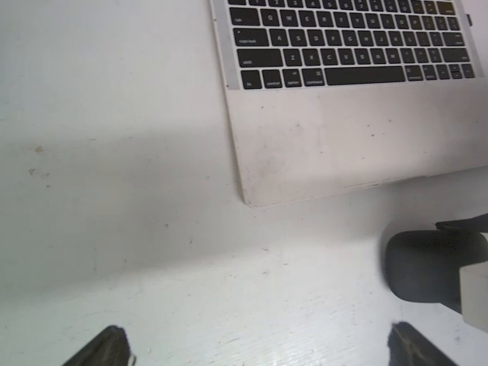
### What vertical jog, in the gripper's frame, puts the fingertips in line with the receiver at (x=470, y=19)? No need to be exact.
up 10 cm

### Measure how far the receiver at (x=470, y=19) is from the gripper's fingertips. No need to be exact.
~41 cm

